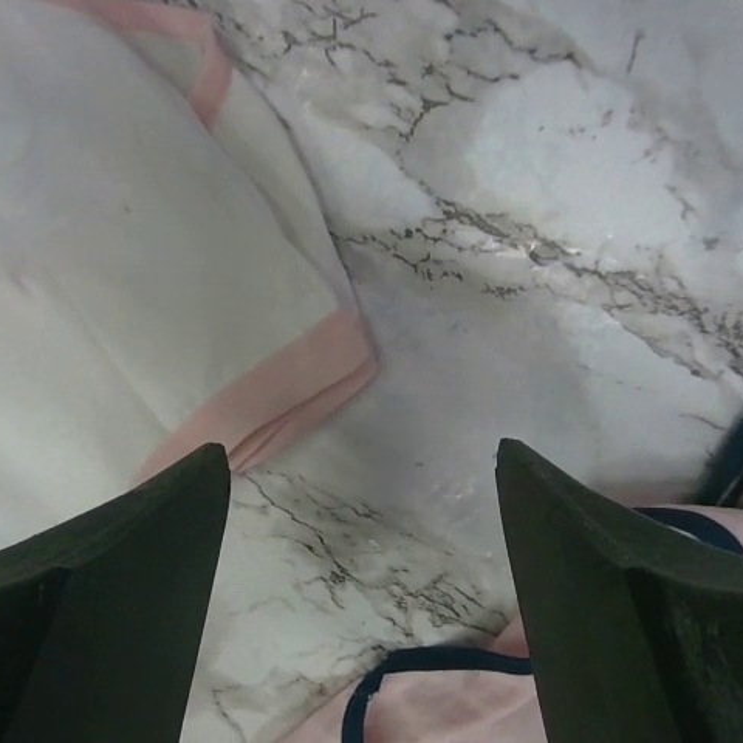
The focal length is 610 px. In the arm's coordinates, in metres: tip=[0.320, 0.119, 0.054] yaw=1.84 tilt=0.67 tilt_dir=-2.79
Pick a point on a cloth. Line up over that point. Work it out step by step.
Cloth: pixel (118, 287)
Going straight down, the gripper lands at: (373, 410)
Offset right in the picture ≈ -0.077 m
Offset up in the picture ≈ 0.039 m
Picture right, in the arm's axes = (cos(yaw), sin(yaw)) = (cos(1.84), sin(1.84)) = (-0.266, 0.964)
Picture up, in the arm's axes = (-sin(yaw), cos(yaw)) = (-0.964, -0.266)
Move = offset right × picture right + offset up × picture up = -0.077 × (-0.266, 0.964) + 0.039 × (-0.964, -0.266) = (-0.017, -0.085) m
New position = tip + move = (0.320, 0.119) + (-0.017, -0.085) = (0.303, 0.034) m
Distance to move = √((-0.017)² + (-0.085)²) = 0.087 m
Lined up already (within 0.02 m)? 0.087 ≥ 0.02, so no
